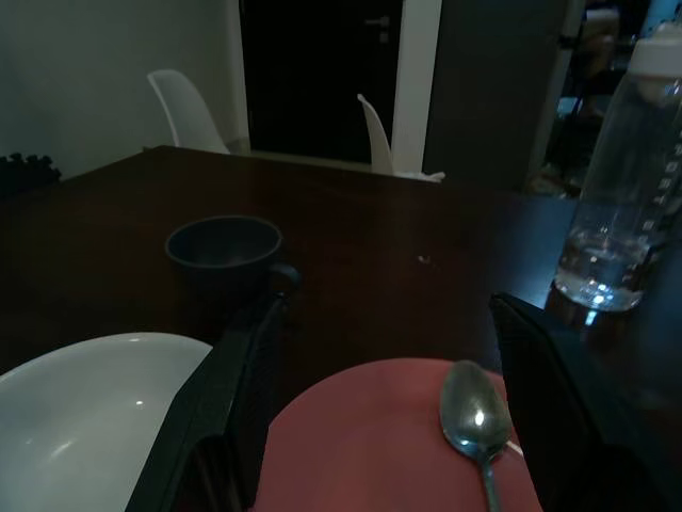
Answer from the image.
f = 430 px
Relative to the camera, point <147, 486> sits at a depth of 2.4 in.
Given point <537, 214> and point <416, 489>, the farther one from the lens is point <537, 214>.
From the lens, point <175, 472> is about 2.4 in away.
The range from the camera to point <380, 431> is 9.7 in.
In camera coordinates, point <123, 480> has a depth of 9.0 in.
